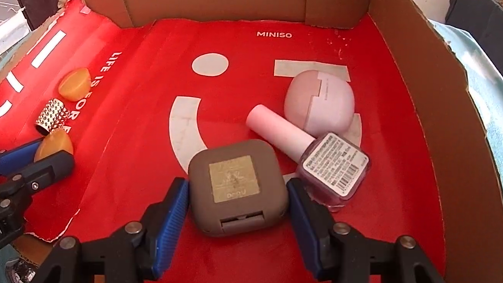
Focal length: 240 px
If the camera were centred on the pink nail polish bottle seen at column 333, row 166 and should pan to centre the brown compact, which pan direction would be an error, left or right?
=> Right.
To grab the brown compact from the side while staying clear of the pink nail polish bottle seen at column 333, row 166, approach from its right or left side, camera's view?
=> Left.
